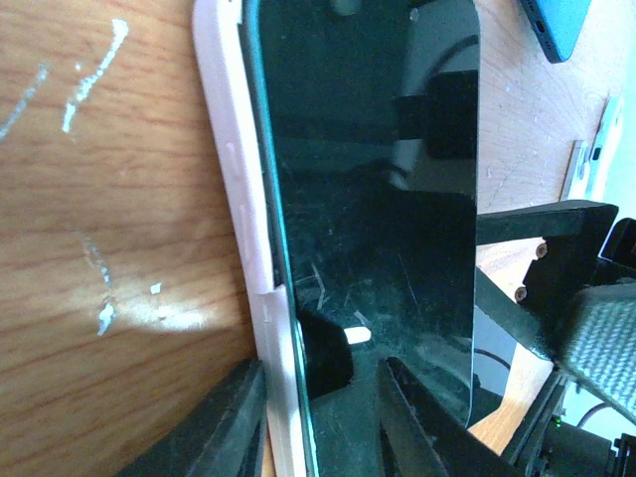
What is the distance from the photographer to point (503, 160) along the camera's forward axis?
0.707 ft

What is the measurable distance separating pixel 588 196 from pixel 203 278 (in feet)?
1.621

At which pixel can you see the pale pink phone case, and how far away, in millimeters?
[235, 179], 76 millimeters

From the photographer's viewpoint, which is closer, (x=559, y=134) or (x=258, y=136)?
(x=258, y=136)

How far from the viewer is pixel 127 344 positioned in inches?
2.83

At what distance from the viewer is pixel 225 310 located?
0.088m

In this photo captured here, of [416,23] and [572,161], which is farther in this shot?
[572,161]

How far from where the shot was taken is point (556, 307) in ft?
0.501

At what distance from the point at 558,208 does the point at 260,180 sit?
0.125 meters

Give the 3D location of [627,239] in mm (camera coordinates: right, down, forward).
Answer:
(129, 0, 159)

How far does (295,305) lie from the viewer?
0.082m

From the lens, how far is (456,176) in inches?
4.14

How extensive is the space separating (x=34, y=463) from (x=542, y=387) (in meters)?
0.520

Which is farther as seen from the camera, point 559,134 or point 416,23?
point 559,134

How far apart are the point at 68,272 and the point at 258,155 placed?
3.8 cm

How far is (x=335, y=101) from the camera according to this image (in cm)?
7.8

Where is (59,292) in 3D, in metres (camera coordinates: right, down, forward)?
(-0.041, 0.009, 0.062)

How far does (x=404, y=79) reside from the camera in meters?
0.088
